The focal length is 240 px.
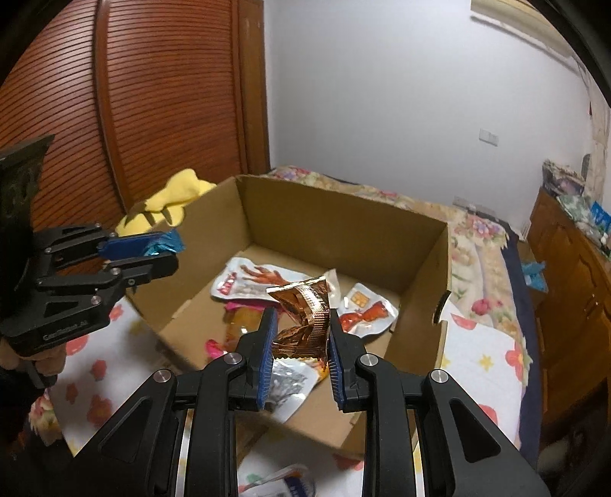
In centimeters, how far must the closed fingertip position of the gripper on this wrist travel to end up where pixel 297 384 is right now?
10.6

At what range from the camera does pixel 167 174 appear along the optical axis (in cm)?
82.3

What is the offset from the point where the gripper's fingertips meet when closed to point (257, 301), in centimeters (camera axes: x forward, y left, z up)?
(16.4, 5.5, -2.5)

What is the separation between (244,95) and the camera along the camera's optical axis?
3.258 feet

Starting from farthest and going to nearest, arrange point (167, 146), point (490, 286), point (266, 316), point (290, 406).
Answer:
point (167, 146)
point (490, 286)
point (290, 406)
point (266, 316)

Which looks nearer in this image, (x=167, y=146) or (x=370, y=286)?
(x=370, y=286)

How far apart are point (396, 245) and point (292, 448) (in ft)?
0.815

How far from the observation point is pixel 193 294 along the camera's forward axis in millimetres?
314

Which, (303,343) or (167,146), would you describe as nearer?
(303,343)

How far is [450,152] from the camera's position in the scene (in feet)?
4.630

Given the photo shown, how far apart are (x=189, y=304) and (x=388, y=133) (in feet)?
6.049

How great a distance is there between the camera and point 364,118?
1.595 metres

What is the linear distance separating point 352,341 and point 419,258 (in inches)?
8.08

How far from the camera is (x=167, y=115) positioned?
71.0cm

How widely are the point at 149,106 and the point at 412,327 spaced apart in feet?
3.309

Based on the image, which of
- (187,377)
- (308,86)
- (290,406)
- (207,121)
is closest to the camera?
(187,377)

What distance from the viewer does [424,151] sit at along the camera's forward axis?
152.1cm

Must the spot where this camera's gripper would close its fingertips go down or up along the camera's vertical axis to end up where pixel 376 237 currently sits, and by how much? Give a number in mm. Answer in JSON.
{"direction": "up", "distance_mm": 56}

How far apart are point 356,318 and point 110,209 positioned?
2.989 ft

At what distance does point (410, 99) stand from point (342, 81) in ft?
1.793

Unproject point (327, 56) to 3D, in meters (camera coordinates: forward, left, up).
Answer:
(1.370, -0.226, 1.561)

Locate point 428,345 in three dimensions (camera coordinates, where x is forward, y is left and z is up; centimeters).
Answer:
(13.4, -8.8, -6.3)

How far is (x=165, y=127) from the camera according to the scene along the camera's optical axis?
725 mm

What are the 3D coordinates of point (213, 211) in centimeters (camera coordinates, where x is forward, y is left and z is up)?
(31.8, 12.3, 5.9)

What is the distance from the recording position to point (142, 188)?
0.737 metres

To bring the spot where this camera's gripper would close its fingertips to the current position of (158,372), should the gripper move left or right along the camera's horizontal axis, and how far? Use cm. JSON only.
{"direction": "left", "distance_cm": 5.1}

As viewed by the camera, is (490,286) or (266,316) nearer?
(266,316)
